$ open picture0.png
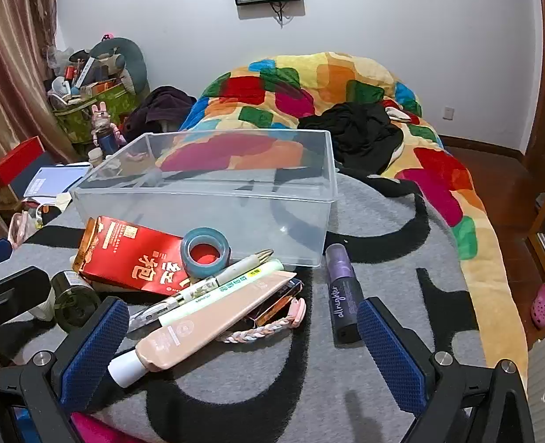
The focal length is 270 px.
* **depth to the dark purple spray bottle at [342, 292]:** 18.7 centimeters
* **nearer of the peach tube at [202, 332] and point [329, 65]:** The peach tube at [202, 332]
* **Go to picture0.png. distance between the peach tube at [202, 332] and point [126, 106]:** 187.2 centimeters
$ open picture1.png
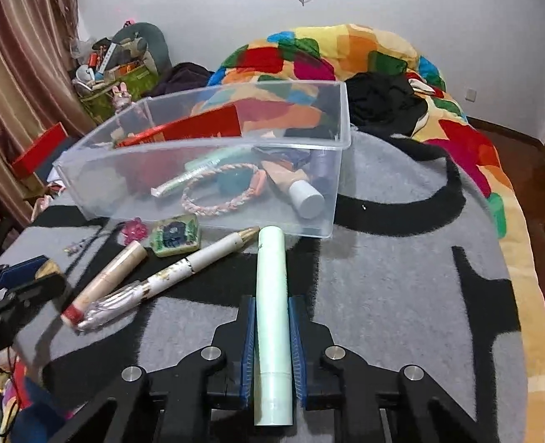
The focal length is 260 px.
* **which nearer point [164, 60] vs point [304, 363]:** Point [304, 363]
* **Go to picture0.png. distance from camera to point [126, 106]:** 153.5 centimeters
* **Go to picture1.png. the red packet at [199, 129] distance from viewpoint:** 24.7 centimeters
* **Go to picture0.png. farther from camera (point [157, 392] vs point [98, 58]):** Point [98, 58]
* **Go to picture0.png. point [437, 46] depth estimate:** 128.8 centimeters
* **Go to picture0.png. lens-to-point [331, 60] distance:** 82.3 centimeters
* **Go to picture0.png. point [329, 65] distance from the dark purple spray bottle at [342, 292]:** 88.2 centimeters
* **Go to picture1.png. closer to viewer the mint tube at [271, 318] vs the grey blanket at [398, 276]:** The mint tube
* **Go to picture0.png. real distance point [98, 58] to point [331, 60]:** 165.5 centimeters
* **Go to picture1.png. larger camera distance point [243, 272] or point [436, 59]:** Point [436, 59]
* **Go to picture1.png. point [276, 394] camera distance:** 8.0 centimeters
